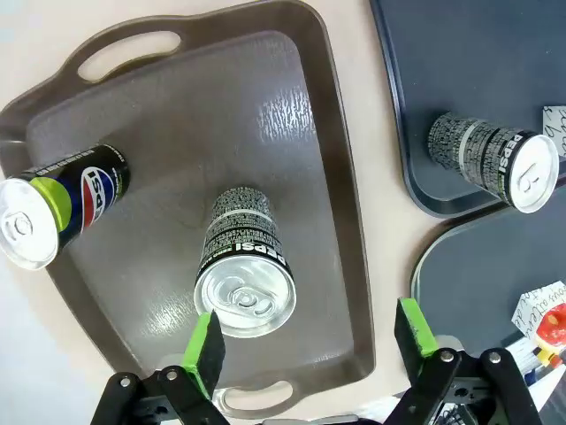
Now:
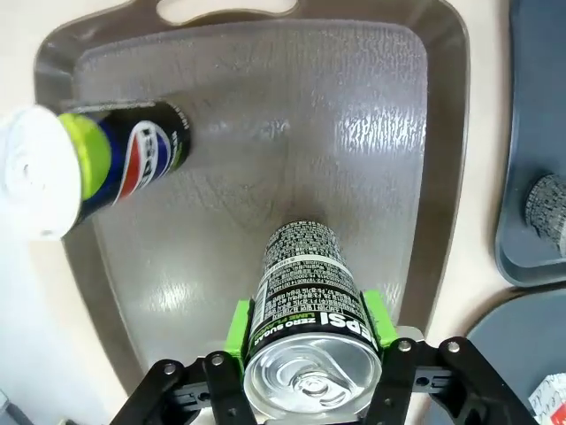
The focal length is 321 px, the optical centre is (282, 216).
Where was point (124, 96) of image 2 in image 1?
[70, 150]
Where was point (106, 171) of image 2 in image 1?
[70, 210]
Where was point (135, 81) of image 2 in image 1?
[76, 133]
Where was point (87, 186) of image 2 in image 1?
[60, 223]
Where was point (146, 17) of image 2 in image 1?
[72, 81]
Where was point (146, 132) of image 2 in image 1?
[90, 175]
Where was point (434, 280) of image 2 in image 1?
[357, 230]
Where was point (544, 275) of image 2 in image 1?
[473, 203]
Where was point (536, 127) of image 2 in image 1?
[419, 76]
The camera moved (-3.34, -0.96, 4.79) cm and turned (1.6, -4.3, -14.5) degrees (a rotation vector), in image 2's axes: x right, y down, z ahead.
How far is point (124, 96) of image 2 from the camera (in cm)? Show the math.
Match in image 1: (70, 150)
Lens distortion: too large to triangulate
Depth ≈ 19.1 cm
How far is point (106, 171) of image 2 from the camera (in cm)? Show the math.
Match in image 1: (70, 210)
Lens distortion: too large to triangulate
Depth ≈ 10.5 cm
